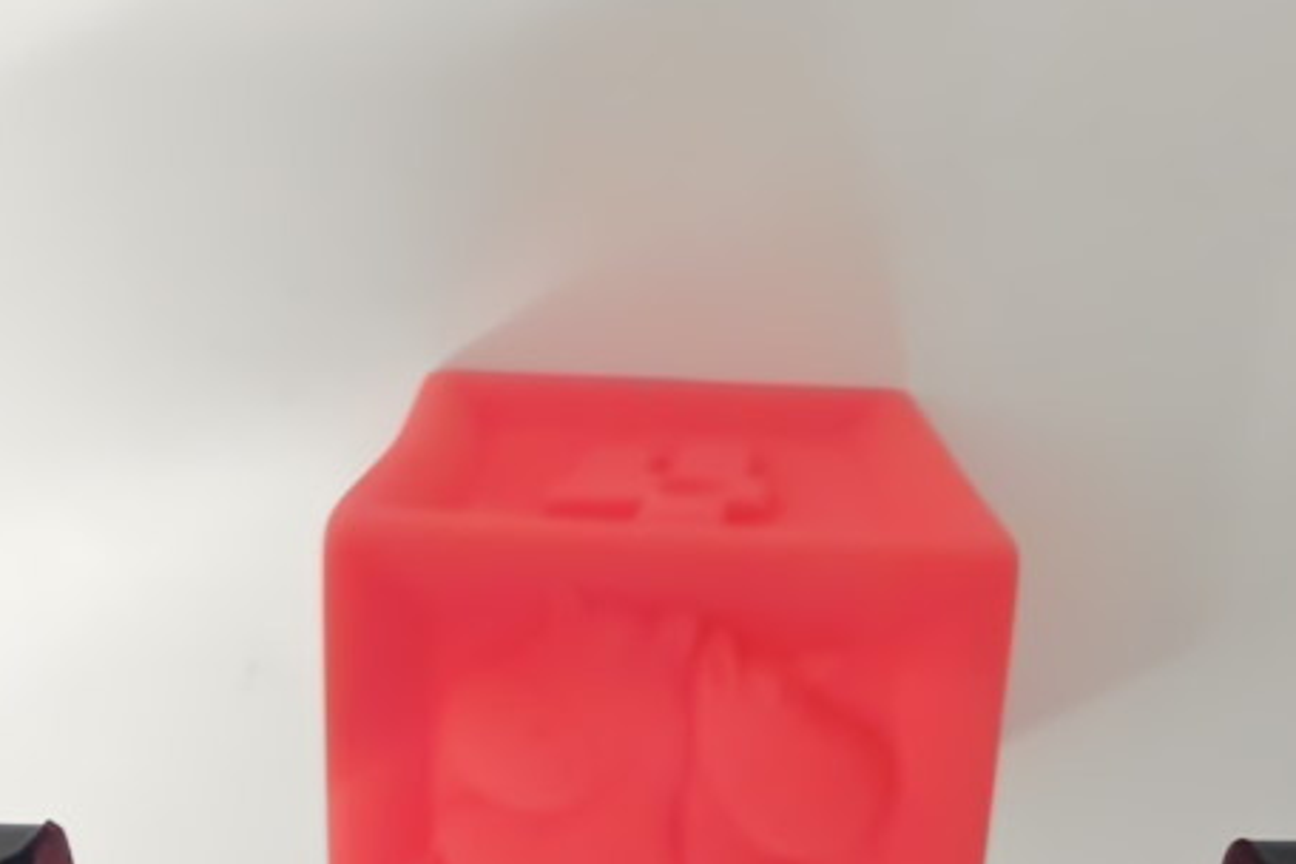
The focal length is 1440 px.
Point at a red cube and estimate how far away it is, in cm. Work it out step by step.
Position in the image: (672, 635)
Edge pixels: (327, 736), (994, 759)
Size in pixels = √((994 - 327)² + (759 - 736)²) = 667 px
Real size ≈ 5.4 cm
Distance from the camera = focal length × real size / size in pixels = 1440 × 5.4 / 667 = 11.7 cm
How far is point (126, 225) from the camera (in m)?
0.154
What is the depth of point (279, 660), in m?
0.168
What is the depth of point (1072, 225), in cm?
15.4
